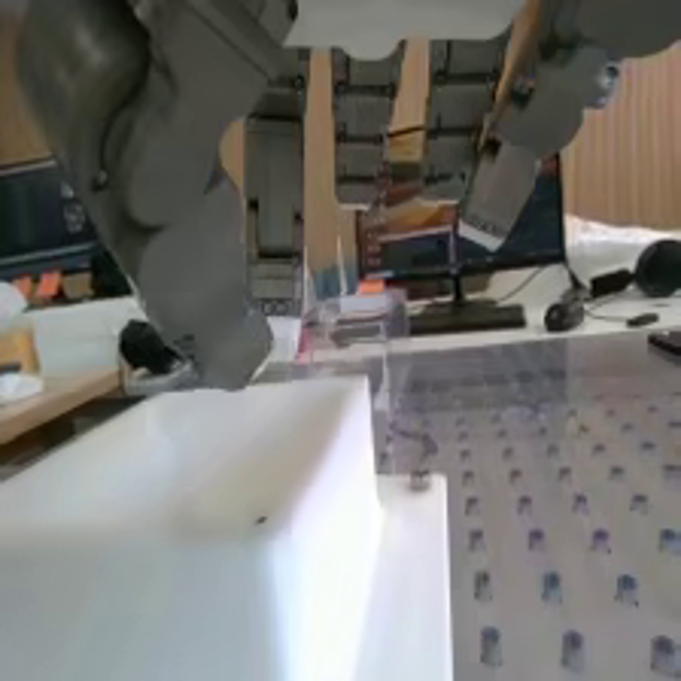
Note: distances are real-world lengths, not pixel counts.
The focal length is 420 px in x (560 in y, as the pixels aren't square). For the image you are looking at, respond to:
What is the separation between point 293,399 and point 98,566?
3.52 inches

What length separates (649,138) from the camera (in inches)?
86.41

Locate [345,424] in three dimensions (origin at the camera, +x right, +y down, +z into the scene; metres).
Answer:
(0.000, 0.022, 0.140)

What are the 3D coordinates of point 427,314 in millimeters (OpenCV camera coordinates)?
(208, -47, 1059)

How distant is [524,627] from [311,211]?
2793 millimetres

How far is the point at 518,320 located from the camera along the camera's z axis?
0.87m

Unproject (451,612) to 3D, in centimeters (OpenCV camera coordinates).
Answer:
(3.7, 7.1, 14.3)

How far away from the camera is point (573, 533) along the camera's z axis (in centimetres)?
17.1

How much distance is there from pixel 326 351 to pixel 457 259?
84.7 cm

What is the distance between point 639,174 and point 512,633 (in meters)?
2.69

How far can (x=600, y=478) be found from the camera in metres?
0.20

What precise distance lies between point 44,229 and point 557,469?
6.080 feet

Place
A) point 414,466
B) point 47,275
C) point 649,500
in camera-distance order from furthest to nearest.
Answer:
point 47,275 → point 414,466 → point 649,500

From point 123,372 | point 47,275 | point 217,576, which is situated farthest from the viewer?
point 47,275

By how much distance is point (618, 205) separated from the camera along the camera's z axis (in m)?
2.25

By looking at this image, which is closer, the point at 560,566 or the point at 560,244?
the point at 560,566

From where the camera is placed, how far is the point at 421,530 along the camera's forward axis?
0.574ft

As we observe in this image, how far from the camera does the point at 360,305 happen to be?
0.49 metres

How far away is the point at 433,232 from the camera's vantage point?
1.11m

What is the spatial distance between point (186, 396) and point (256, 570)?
12.9cm

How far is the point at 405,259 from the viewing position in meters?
1.13

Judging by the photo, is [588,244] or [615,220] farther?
[615,220]

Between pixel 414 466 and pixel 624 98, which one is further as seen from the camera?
pixel 624 98
